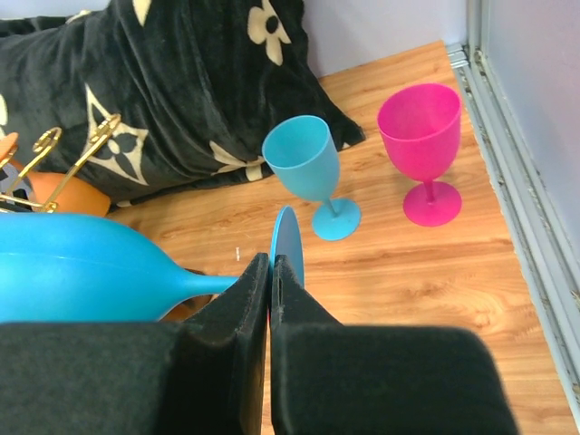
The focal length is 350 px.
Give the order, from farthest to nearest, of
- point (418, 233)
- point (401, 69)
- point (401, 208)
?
point (401, 69) → point (401, 208) → point (418, 233)

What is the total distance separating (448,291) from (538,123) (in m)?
0.26

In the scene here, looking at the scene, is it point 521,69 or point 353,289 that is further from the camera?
point 521,69

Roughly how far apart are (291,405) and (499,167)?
56.1 cm

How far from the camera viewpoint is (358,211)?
1.696ft

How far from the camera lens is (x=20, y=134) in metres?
0.60

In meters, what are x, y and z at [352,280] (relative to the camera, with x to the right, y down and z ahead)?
(0.086, 0.085, 0.463)

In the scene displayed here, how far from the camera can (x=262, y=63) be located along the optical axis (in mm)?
521

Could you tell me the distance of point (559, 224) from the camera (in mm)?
448

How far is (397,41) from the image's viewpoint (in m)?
0.68

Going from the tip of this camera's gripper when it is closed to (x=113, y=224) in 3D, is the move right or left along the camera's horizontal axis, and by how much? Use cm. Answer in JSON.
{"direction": "left", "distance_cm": 8.5}

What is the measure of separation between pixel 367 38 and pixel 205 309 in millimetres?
717

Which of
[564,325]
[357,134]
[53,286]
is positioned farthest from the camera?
[357,134]

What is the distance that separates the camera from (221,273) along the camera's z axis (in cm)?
55.7

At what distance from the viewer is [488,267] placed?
40.6cm

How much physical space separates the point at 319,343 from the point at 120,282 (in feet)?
0.50

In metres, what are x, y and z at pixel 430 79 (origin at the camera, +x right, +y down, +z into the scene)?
(0.251, -0.240, 0.617)

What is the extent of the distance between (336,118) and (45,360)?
61.6 centimetres

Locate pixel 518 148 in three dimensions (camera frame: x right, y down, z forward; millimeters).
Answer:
(352, -102, 530)

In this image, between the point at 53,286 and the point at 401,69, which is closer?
the point at 53,286

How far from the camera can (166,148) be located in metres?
0.56

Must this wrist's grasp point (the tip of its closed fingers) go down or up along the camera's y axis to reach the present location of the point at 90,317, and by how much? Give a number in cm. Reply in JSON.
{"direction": "down", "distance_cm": 2.6}

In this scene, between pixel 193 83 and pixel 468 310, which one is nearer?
pixel 468 310

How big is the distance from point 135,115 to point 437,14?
0.55m

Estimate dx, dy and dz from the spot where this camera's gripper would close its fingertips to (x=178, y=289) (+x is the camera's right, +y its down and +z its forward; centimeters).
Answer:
(-4.6, 1.6, 2.1)

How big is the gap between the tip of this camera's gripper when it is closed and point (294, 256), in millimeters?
30

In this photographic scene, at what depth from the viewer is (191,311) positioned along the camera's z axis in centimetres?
51.9
